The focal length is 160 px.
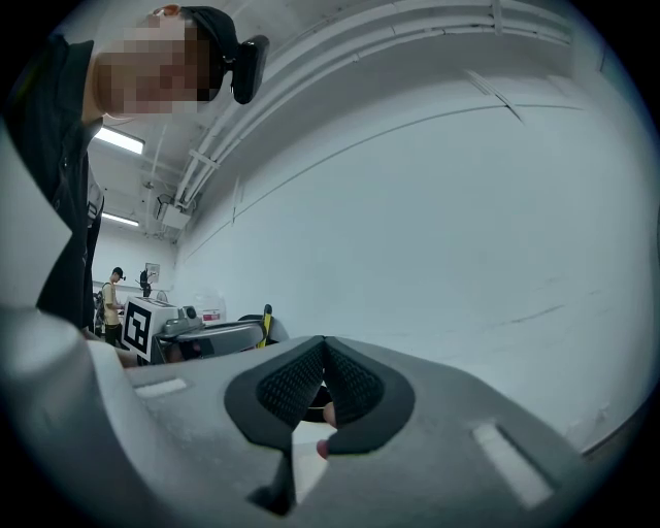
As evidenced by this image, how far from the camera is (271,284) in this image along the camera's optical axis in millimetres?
1047

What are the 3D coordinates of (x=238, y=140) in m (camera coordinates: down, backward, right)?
(-1.236, -1.235, -0.910)

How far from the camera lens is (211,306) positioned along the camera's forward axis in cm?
130.0

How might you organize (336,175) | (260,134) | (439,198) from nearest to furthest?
(439,198), (336,175), (260,134)

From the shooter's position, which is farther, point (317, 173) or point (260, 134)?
point (260, 134)

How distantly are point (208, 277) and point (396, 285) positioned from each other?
2128 millimetres

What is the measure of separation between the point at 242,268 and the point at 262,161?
1217 millimetres

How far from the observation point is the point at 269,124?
66.52 inches

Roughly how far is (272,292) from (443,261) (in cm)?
99.6

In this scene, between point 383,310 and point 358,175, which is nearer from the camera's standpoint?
point 383,310

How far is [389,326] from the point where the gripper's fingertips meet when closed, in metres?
0.619

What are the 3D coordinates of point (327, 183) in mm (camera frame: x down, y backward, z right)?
(-503, -942, 0)

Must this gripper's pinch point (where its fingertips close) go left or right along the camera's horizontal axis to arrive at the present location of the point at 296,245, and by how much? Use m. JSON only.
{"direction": "left", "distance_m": 0.191}

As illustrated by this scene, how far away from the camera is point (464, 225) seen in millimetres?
515

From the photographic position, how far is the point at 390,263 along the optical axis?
663 millimetres

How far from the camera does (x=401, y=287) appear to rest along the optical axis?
61.9 centimetres

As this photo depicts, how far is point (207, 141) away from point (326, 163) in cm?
136.4

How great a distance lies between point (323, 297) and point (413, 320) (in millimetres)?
447

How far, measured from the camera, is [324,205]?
0.919 meters

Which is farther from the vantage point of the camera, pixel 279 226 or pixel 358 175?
pixel 279 226

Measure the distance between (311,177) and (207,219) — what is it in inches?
84.14

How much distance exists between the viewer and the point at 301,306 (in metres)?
0.877

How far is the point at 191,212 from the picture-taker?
8.044 ft

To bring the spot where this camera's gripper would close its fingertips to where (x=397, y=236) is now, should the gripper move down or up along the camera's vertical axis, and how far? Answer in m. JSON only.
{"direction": "up", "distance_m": 0.164}

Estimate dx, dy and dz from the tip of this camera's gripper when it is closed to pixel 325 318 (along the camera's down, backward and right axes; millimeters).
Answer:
(245, -677, -4)

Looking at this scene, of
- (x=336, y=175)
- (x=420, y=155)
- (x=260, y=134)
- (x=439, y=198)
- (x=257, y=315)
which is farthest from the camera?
(x=260, y=134)

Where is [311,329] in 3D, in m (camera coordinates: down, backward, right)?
(0.376, -0.813, -0.085)
